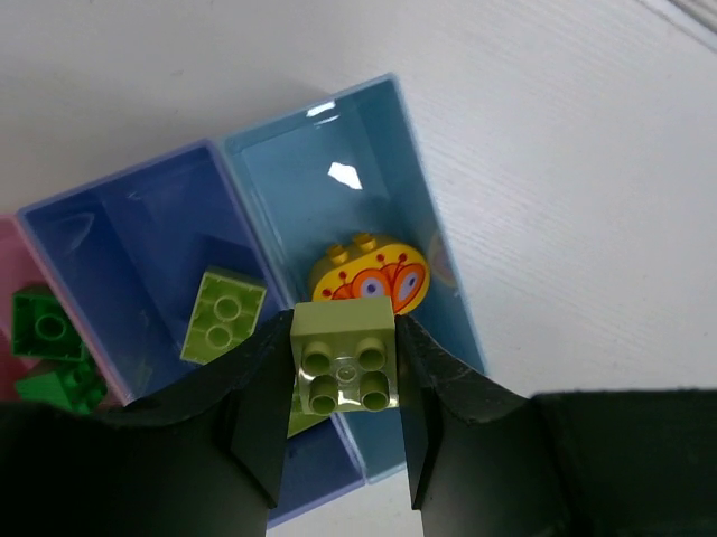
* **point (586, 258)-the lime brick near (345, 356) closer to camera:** lime brick near (345, 356)
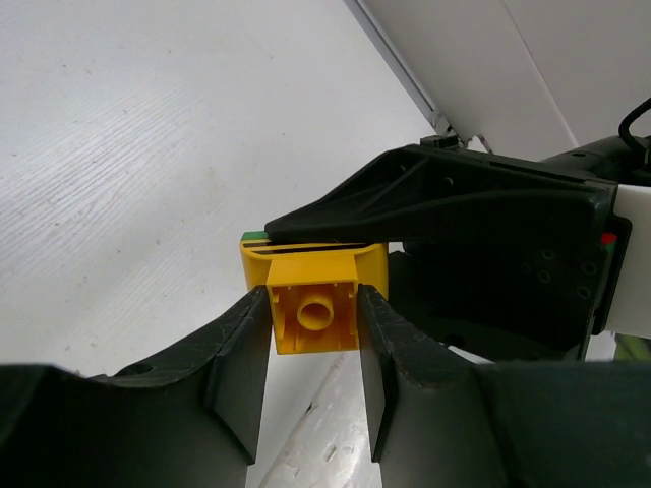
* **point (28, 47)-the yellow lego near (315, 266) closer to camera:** yellow lego near (315, 266)
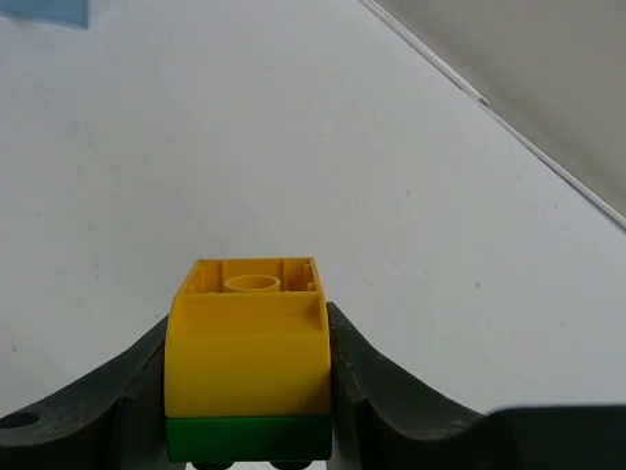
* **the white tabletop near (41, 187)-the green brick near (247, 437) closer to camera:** green brick
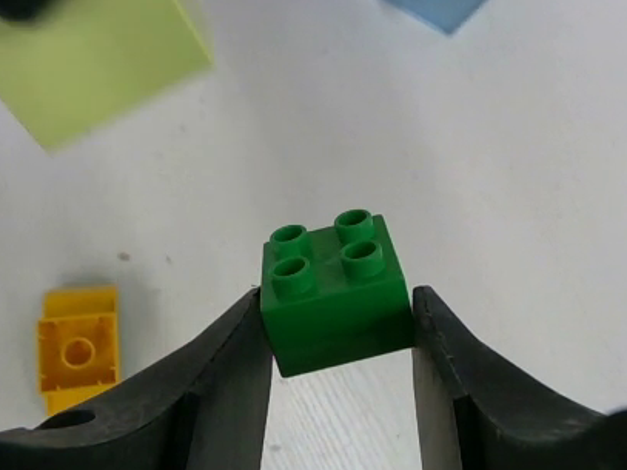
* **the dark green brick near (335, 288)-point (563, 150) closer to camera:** dark green brick near (335, 288)
